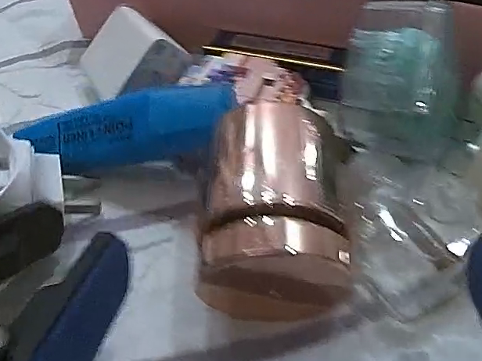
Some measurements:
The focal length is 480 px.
If the blue tube located at (154, 124) tows the copper canister located at (275, 255) behind it, which way is the pair heading in the image, right or left?
left
To shift a zoomed-in viewing window from the copper canister located at (275, 255) over to the blue tube located at (154, 124), would the window move left or right?
left
